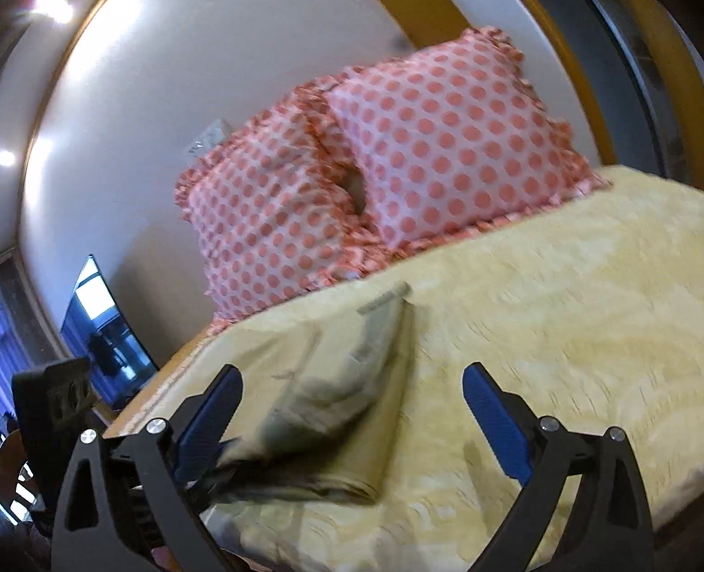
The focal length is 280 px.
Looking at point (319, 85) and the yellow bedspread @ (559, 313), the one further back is point (319, 85).
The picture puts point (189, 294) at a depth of 0.849 metres.
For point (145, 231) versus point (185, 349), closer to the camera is point (185, 349).
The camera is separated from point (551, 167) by 0.326 metres.
